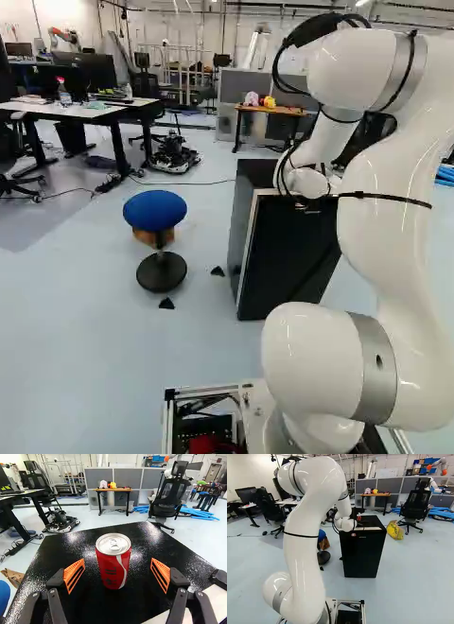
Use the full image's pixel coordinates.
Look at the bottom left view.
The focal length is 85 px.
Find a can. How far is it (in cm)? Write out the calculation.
Position in the image: (112, 563)
Edge pixels: (97, 561), (129, 561)
Size in pixels = 129 - 97 = 32 px
Actual size ≈ 4.9 cm
Depth = focal length × actual size / size in pixels = 85 × 4.9 / 32 = 13.0 cm
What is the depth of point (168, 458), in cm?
267.2
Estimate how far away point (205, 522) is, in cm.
229.6
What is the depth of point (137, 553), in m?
0.257
